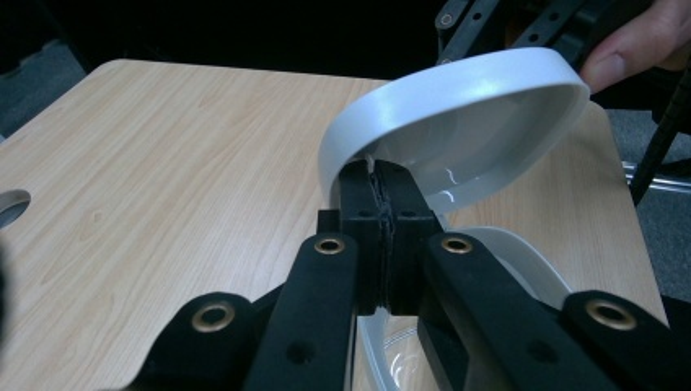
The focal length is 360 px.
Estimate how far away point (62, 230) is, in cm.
29.6
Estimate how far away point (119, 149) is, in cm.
35.9
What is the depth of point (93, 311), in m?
0.247
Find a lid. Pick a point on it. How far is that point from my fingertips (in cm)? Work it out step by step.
Where the fingertips would meet: pixel (377, 202), depth ≈ 11.2 cm
Lid: pixel (463, 121), depth ≈ 16.1 cm
Forward = object depth − fingertip depth = 16.1 − 11.2 = 4.9 cm
Right of the fingertips ≈ 4.4 cm
Down from the fingertips ≈ -3.6 cm
Total distance = √(forward² + right² + down²) = √(4.9² + 4.4² + (-3.6)²) = 7.5 cm
